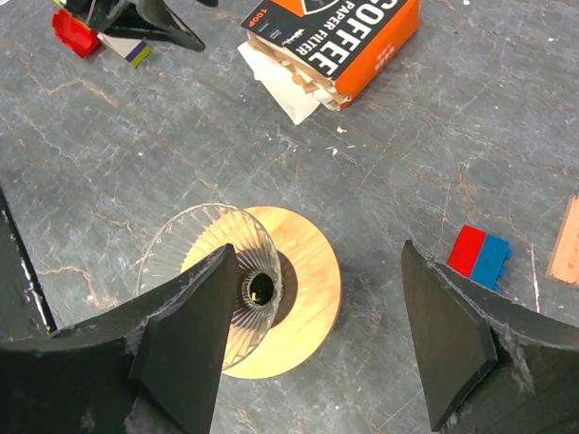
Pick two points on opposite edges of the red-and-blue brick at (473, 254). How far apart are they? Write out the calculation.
Physical size ≈ 4.0 cm
Edges: (455, 246), (504, 267)
Apparent size = sqrt((504 - 455)^2 + (267 - 246)^2) = 53 px
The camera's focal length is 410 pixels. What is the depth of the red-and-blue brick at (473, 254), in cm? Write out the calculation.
Distance from the camera = focal length * physical size / apparent size = 410 * 4.0 / 53 = 30.9 cm
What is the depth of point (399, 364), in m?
0.343
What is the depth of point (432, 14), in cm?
45.2
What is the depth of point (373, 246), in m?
0.380
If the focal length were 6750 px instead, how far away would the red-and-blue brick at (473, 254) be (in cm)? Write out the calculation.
Distance from the camera = focal length * physical size / apparent size = 6750 * 4.0 / 53 = 509.4 cm
